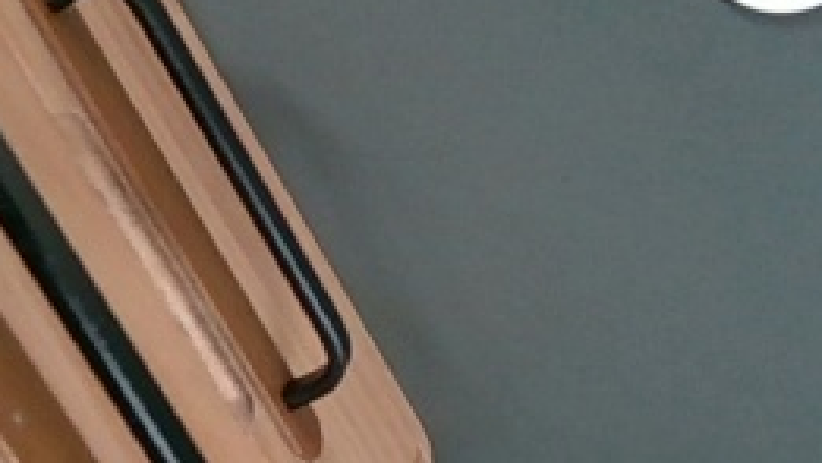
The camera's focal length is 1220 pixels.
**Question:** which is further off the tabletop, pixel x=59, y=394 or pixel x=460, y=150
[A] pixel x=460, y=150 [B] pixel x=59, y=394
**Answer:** B

